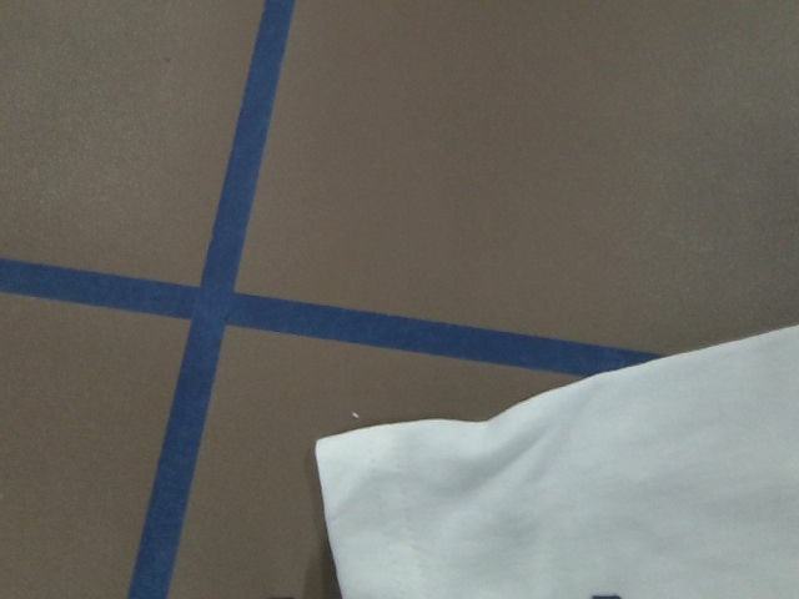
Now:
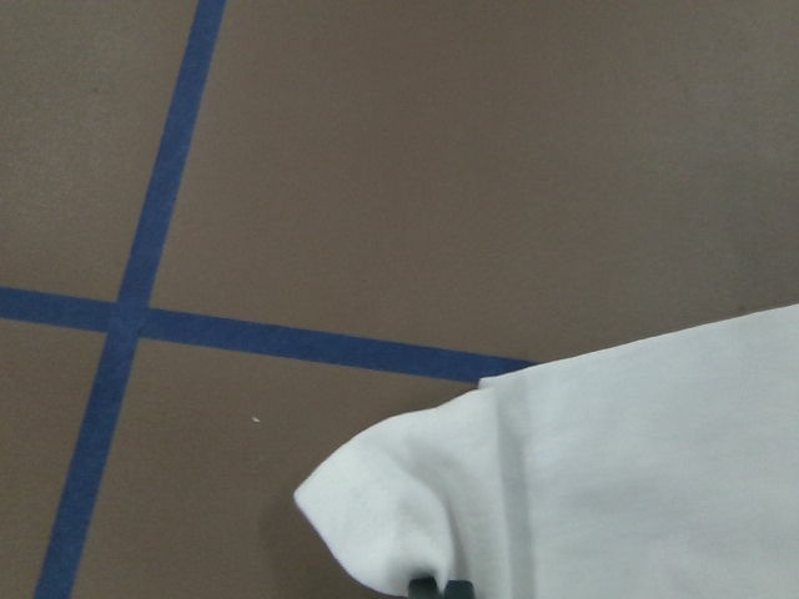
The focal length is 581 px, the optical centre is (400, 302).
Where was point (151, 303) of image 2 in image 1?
[237, 288]
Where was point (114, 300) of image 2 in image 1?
[197, 284]
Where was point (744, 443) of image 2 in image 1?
out of view
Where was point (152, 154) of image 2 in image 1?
[232, 127]
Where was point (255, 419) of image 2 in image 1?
[354, 415]
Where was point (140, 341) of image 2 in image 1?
[227, 329]
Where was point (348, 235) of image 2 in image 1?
[444, 214]
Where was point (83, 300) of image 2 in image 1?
[164, 285]
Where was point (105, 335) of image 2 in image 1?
[189, 322]
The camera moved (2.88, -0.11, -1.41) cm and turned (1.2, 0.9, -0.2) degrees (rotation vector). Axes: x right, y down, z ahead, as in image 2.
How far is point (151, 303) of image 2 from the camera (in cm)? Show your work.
Same point in image 1: (237, 288)
Lens distortion: small
Without the rotation = (237, 288) rotated by (-1.2, -0.9, 0.2) degrees = (227, 300)
Disparity in x = 227 - 151 = 76 px
Pixels from centre = 227 - 400 = -173 px
Depth = (focal length · move right - pixels from centre · move ahead) / disparity = (581 · 2.88 - (-173) · (-1.41)) / 76 = (1673.28 - 243.93) / 76 = 1429.35 / 76 = 18.8 cm
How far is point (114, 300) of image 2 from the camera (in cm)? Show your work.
Same point in image 1: (197, 284)
Lens distortion: small
Without the rotation = (197, 284) rotated by (-1.2, -0.9, 0.2) degrees = (187, 295)
Disparity in x = 187 - 114 = 73 px
Pixels from centre = 187 - 400 = -213 px
Depth = (focal length · move right - pixels from centre · move ahead) / disparity = (581 · 2.88 - (-213) · (-1.41)) / 73 = (1673.28 - 300.33) / 73 = 1372.95 / 73 = 18.8 cm
